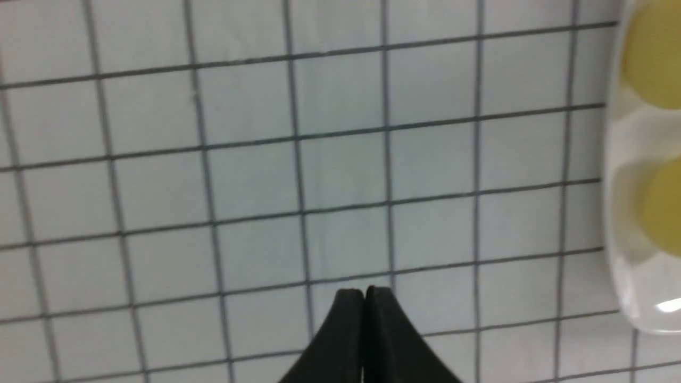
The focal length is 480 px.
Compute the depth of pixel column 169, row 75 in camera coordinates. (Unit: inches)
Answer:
9.6in
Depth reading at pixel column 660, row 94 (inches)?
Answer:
8.6in
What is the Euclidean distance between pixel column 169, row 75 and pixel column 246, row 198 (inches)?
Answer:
2.9in
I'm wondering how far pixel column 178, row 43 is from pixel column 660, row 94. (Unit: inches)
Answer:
9.0in
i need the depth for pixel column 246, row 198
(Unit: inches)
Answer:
10.2in
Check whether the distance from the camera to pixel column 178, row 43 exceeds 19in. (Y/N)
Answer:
N
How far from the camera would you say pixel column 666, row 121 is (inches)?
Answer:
9.8in
